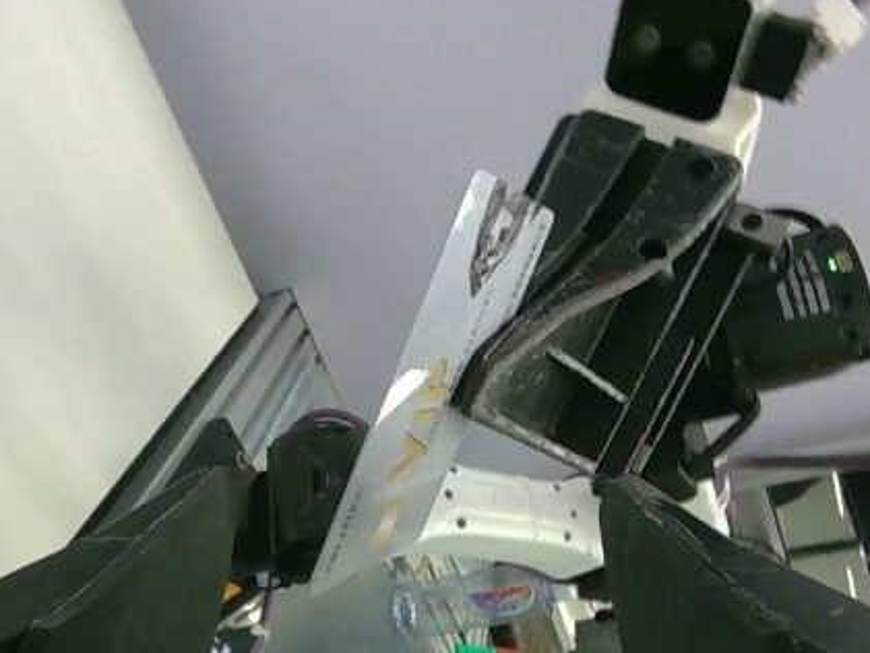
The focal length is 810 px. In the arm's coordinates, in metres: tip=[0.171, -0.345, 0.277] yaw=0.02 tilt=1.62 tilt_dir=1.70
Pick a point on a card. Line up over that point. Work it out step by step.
Card: at (451, 379)
Where the gripper would land: (359, 508)
Error right in the picture ≈ 0.001 m
Error up in the picture ≈ 0.029 m
Picture right, in the arm's axes = (cos(yaw), sin(yaw)) = (cos(0.02), sin(0.02)) = (1.000, 0.020)
Picture up, in the arm's axes = (-sin(yaw), cos(yaw)) = (-0.020, 1.000)
Move = error right × picture right + error up × picture up = 0.001 × (1.000, 0.020) + 0.029 × (-0.020, 1.000) = (0.000, 0.029) m
New position = tip + move = (0.171, -0.345) + (0.000, 0.029) = (0.171, -0.316) m
Length of the move = √(0.000² + 0.029²) = 0.029 m
Lined up to begin with (within 0.02 m)? 0.029 ≥ 0.02, so no
